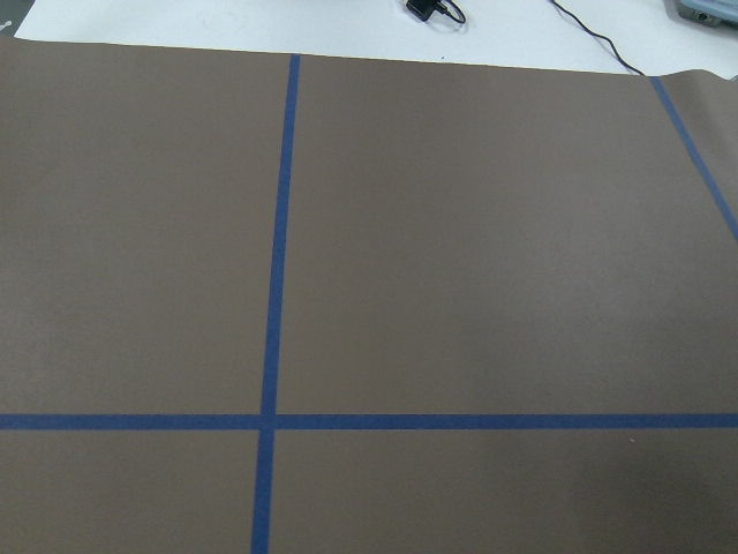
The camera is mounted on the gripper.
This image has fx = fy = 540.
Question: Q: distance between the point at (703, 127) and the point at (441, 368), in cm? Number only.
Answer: 40.9

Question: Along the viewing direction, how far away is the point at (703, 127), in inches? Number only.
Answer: 21.8

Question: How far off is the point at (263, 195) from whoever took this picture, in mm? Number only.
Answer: 455

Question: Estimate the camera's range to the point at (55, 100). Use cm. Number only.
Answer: 49.7

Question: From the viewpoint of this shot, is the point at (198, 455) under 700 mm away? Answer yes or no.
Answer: yes

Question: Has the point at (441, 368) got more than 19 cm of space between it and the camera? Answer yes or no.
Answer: yes

